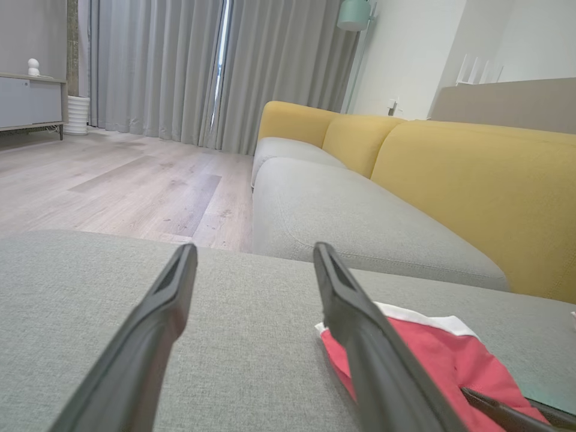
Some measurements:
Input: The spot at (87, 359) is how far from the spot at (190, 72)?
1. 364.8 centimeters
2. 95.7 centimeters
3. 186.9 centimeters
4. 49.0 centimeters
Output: 1
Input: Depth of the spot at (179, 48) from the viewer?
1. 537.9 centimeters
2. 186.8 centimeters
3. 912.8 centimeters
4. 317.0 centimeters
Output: 4
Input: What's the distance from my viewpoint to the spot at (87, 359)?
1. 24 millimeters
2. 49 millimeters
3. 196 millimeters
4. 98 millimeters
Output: 3
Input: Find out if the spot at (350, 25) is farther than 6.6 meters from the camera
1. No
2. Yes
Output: 1
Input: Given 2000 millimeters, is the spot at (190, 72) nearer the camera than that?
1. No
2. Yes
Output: 1
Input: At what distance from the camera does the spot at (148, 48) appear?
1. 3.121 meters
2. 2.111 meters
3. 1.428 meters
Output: 1
